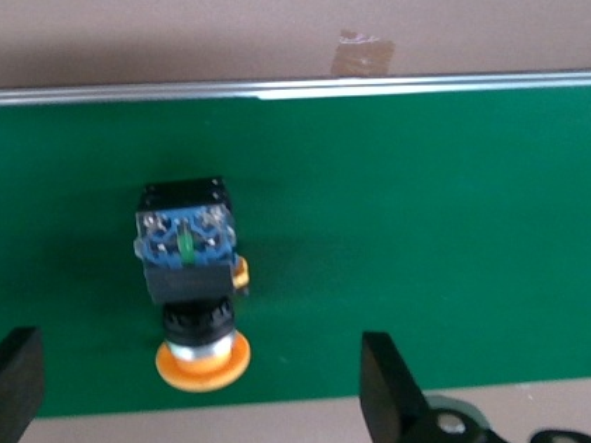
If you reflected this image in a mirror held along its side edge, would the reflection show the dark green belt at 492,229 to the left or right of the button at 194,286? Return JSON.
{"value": "left"}

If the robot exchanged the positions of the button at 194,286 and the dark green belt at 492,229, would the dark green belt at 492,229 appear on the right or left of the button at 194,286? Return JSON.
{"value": "left"}

